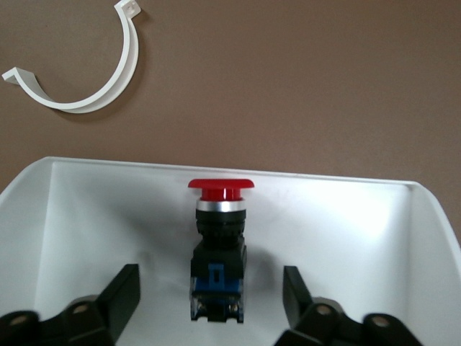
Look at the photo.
**Question:** what's the in-plane offset to the white curved strip from the tool tip's line
**Answer:** 25.3 cm left; 16.0 cm up.

**Question:** Going 30 cm along the direction the fingers point: short of the white curved strip still? True or false?
**Answer:** False.

